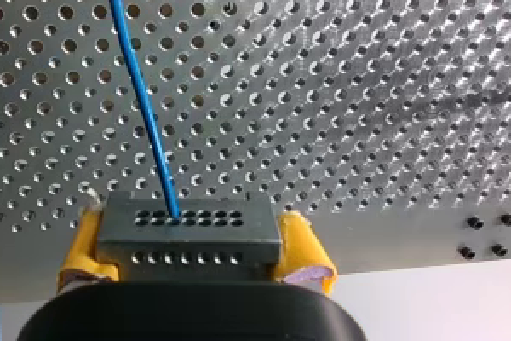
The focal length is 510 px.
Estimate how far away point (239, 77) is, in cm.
34.1
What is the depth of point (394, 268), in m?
0.434
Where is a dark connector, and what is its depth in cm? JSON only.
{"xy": [186, 227], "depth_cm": 12.1}
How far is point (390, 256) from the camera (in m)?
0.427
